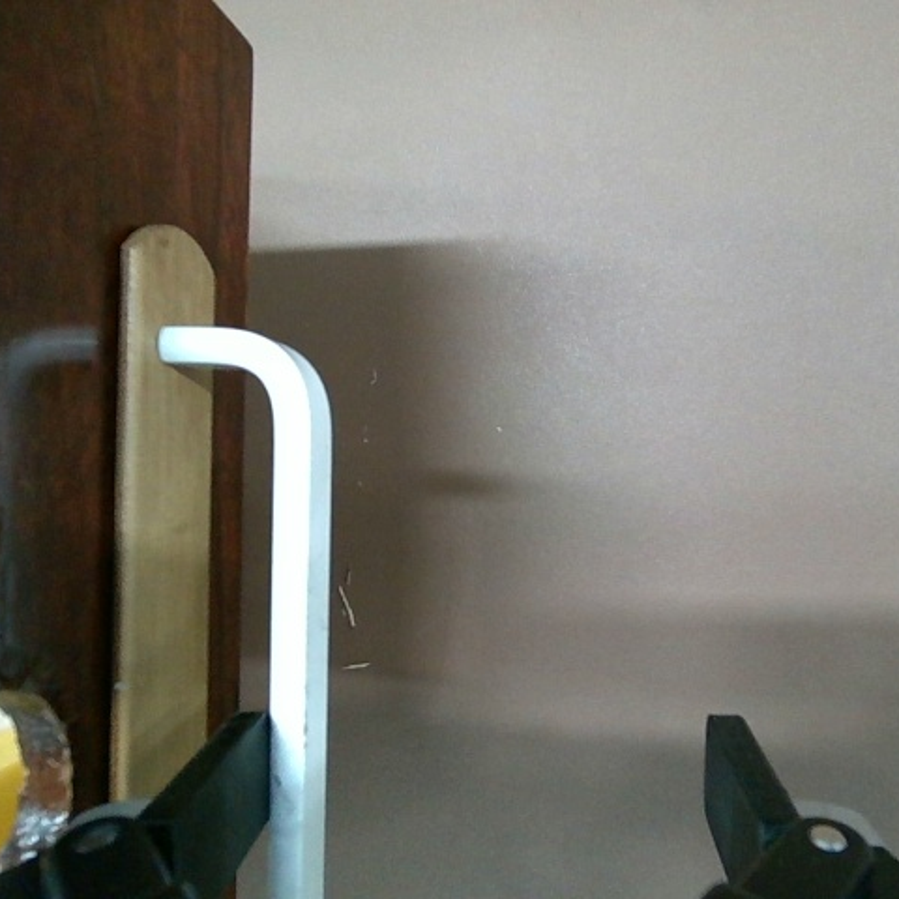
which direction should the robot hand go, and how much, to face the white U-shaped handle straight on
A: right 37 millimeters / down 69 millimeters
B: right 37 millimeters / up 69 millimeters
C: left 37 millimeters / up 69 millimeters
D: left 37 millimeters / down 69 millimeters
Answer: C
